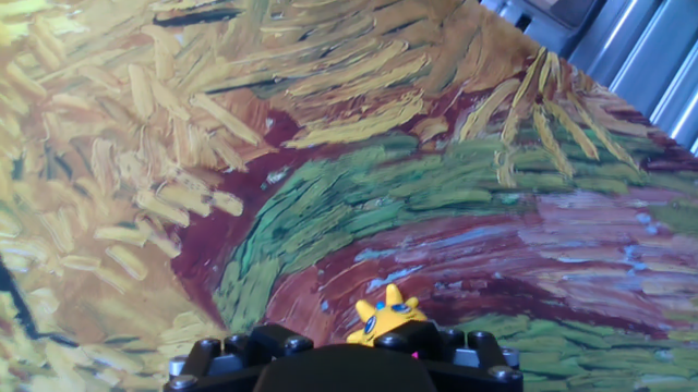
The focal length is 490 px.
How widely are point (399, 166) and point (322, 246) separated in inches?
3.20

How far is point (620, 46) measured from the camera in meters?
0.377

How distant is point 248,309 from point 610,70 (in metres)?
0.322

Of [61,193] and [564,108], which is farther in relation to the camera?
[564,108]

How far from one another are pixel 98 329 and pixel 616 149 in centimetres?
39.4

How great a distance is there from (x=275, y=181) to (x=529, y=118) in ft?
0.635

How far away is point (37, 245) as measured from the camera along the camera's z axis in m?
0.343

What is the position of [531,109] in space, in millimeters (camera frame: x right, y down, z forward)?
(134, -61, 368)

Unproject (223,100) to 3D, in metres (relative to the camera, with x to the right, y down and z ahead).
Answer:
(-0.093, -0.065, 0.356)

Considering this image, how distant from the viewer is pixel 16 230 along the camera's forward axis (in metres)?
0.343

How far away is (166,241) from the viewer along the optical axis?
1.140ft

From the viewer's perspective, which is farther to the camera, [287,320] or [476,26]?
[476,26]

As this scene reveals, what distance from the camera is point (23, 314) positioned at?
13.34 inches

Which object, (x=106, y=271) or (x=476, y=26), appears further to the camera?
(x=476, y=26)

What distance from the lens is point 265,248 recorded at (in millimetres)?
351

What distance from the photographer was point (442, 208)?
1.180ft

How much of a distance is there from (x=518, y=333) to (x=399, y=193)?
132 millimetres

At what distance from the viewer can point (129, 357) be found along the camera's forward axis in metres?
0.341

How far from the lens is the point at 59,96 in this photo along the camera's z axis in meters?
0.351

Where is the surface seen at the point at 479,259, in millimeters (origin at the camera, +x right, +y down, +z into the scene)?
(93, 50, 358)

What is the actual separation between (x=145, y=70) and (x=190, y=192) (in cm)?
9.4
